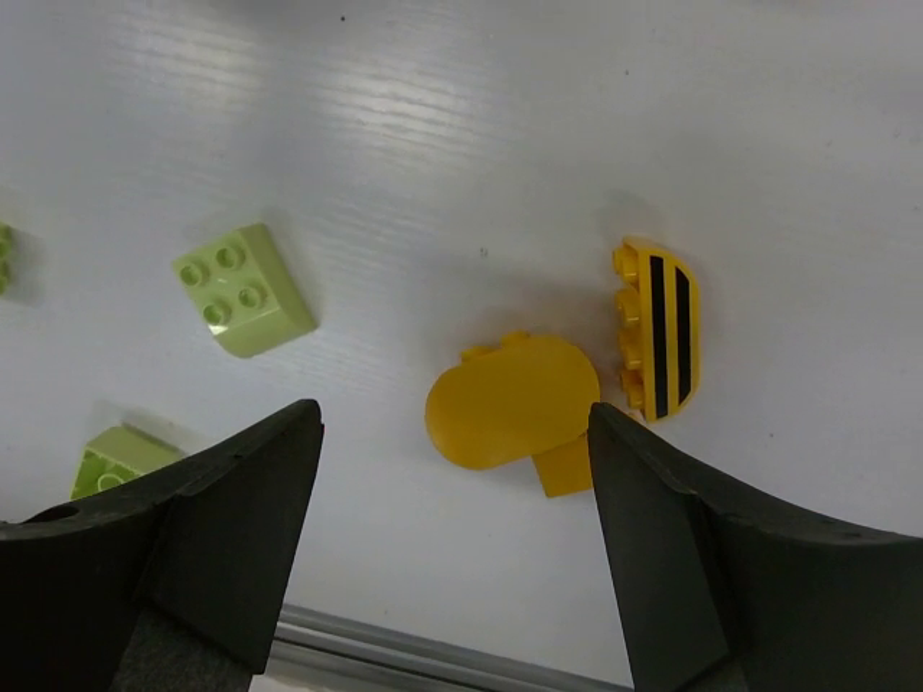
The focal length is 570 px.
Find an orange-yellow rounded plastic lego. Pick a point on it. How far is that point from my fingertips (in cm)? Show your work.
Where the fingertips would meet: at (452, 414), depth ≈ 14.9 cm
Orange-yellow rounded plastic lego: at (517, 402), depth ≈ 19.7 cm
Forward = object depth - fingertip depth = 19.7 - 14.9 = 4.8 cm
Right of the fingertips ≈ 2.1 cm
Down from the fingertips ≈ 0.2 cm
Straight-line distance = √(forward² + right² + down²) = √(4.8² + 2.1² + 0.2²) = 5.2 cm
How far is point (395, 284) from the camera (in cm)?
22.4
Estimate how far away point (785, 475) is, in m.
0.238
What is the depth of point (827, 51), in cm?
18.7
